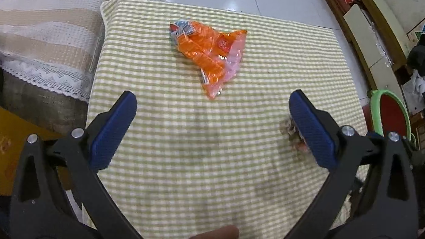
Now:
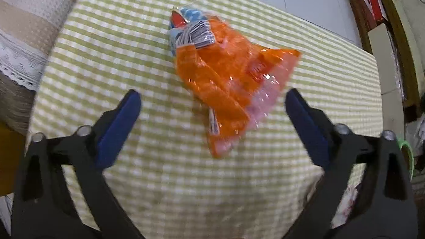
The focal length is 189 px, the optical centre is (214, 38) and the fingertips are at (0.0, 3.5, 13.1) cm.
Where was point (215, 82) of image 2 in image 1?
[199, 50]
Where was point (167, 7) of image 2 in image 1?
[166, 23]
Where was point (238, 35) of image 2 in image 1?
[207, 26]
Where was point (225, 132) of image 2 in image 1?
[212, 81]
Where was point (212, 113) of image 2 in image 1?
[202, 72]
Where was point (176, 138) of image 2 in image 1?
[185, 92]
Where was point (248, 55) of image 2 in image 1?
[214, 35]
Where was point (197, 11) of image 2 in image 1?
[183, 21]
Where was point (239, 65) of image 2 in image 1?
[210, 41]
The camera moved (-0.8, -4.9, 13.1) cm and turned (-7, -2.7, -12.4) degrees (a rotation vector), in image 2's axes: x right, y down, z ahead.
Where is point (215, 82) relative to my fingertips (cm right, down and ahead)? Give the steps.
Same point in image 1: (199, 50)
Lens distortion: small
With the camera's turn undone = (199, 50) rotated by (7, 2.7, 12.4) degrees = (208, 25)
Parallax in y = 25 − 82 = -57 px
Pixels from centre = 25 − 38 = -13 px
Depth = (focal length × move down − pixels from centre × move ahead) / parallax = (189 × (-4.9) − (-13) × 13.1) / (-57) = (-926.1 − (-170.3)) / (-57) = -755.8 / (-57) = 13.3 cm
Right of the camera = (x − centre x) × depth / focal length = (215 − 214) × 13.3 / 189 = 0.1 cm
Down from the camera = (y − centre y) × depth / focal length = (82 − 38) × 13.3 / 189 = 3.1 cm
Offset = (right, down, depth) − fingertips = (0.1, 3.1, 13.3) − (0.0, 3.5, 13.1) = (0.1, -0.4, 0.2) cm
Between the fingers? yes
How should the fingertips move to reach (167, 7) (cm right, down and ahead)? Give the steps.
Same point in image 1: (166, 23)
Lens distortion: small
With the camera's turn undone = (166, 23) rotated by (7, 2.7, 12.4) degrees = (181, -9)
Parallax in y = -9 − 7 = -16 px
Pixels from centre = -9 − 38 = -47 px
Depth = (focal length × move down − pixels from centre × move ahead) / parallax = (189 × (-4.9) − (-47) × 13.1) / (-16) = (-926.1 − (-615.7)) / (-16) = -310.4 / (-16) = 19.4 cm
Right of the camera = (x − centre x) × depth / focal length = (167 − 214) × 19.4 / 189 = -4.8 cm
Down from the camera = (y − centre y) × depth / focal length = (7 − 38) × 19.4 / 189 = -3.2 cm
Offset = (right, down, depth) − fingertips = (-4.8, -3.2, 19.4) − (0.0, 3.5, 13.1) = (-4.8, -6.7, 6.3) cm
Between the fingers? no
